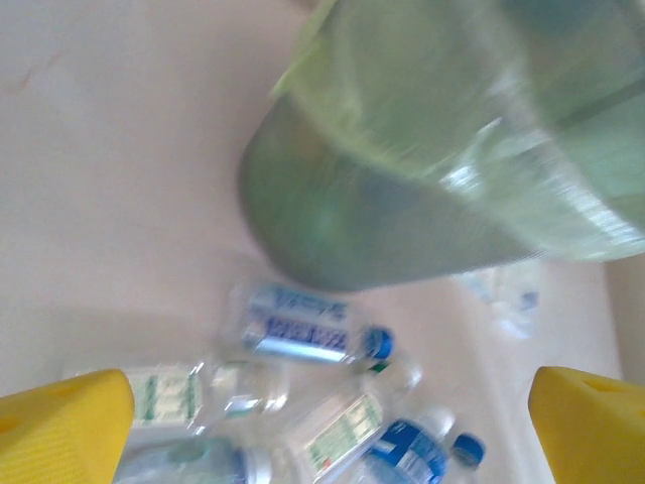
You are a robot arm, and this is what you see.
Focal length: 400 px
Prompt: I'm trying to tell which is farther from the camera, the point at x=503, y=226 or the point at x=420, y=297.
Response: The point at x=420, y=297.

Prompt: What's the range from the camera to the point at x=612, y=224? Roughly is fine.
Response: About 17 centimetres.

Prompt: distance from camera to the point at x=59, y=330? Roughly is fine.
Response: About 29 centimetres.

